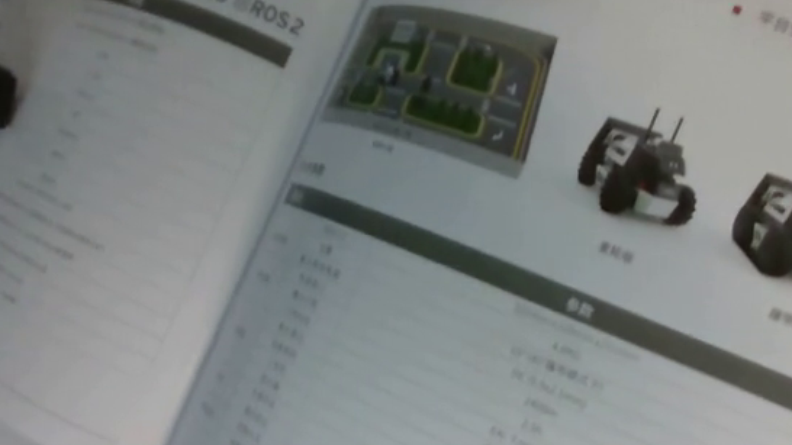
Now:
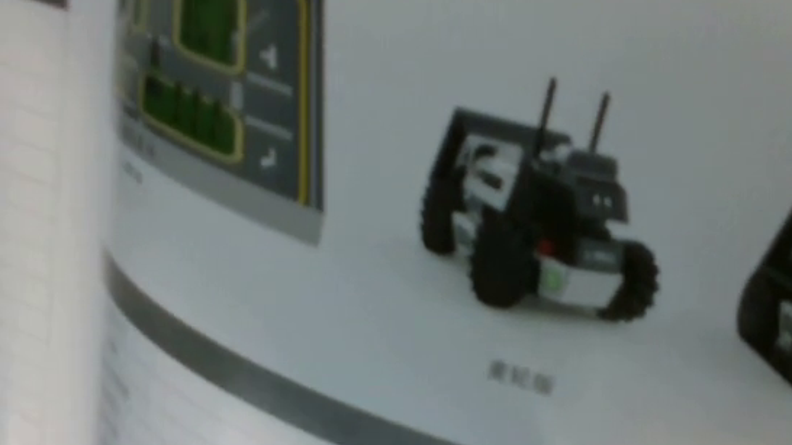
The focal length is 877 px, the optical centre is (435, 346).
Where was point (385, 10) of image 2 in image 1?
[578, 66]
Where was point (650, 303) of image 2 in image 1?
[690, 218]
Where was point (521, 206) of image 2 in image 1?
[632, 164]
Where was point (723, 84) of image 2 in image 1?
[738, 118]
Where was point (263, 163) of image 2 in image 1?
[494, 137]
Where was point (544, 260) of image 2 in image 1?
[640, 191]
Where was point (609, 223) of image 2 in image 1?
[675, 176]
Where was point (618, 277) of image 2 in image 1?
[676, 203]
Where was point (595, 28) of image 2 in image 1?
[682, 86]
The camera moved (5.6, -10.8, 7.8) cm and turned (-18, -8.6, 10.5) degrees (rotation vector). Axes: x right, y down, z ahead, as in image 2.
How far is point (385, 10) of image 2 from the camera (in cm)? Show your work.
Match in image 1: (578, 66)
Lens distortion: small
Corrected for the turn = (578, 66) rotated by (18, 8.6, -10.5) degrees = (662, -344)
Parallax in y = -344 - 10 = -354 px
Pixels from centre = -344 - 346 = -690 px
Depth = (focal length * move down - pixels from centre * move ahead) / parallax = (877 * (-10.8) - (-690) * 7.8) / (-354) = (-9471.6 - (-5382)) / (-354) = -4089.6 / (-354) = 11.6 cm
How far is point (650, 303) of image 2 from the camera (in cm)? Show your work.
Match in image 1: (690, 218)
Lens distortion: small
Corrected for the turn = (690, 218) rotated by (18, 8.6, -10.5) degrees = (819, -173)
Parallax in y = -173 - 303 = -476 px
Pixels from centre = -173 - 346 = -519 px
Depth = (focal length * move down - pixels from centre * move ahead) / parallax = (877 * (-10.8) - (-519) * 7.8) / (-476) = (-9471.6 - (-4048.2)) / (-476) = -5423.4 / (-476) = 11.4 cm
